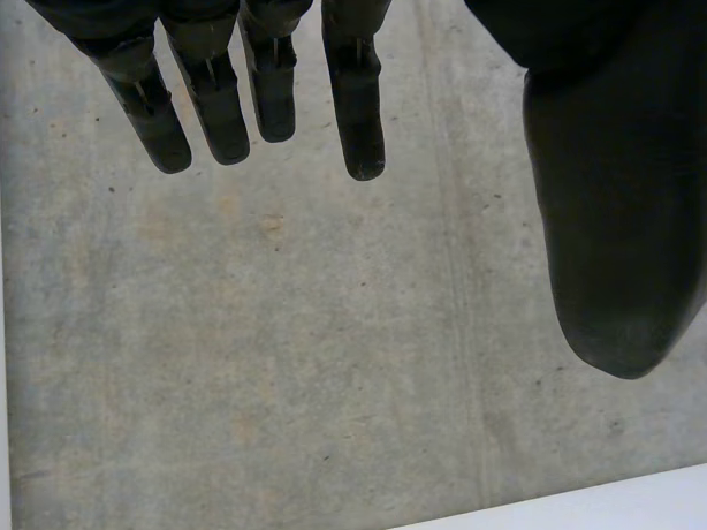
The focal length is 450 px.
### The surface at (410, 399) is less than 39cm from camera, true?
no

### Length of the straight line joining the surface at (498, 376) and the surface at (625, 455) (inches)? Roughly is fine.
approximately 9in

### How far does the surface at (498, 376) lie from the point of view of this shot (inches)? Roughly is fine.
approximately 25in

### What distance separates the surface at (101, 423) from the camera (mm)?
approximately 541mm

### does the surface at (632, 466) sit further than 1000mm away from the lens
no

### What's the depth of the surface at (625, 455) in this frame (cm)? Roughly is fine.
approximately 64cm

